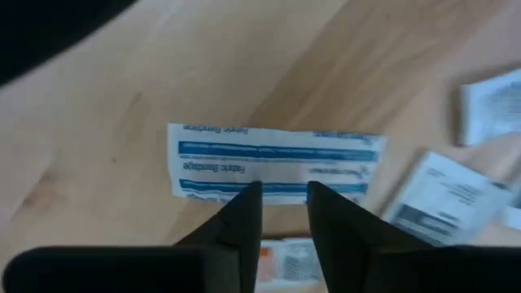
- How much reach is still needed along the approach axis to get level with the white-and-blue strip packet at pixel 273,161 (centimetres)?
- about 1.1 cm
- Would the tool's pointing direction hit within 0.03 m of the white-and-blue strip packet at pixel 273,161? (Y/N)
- Y
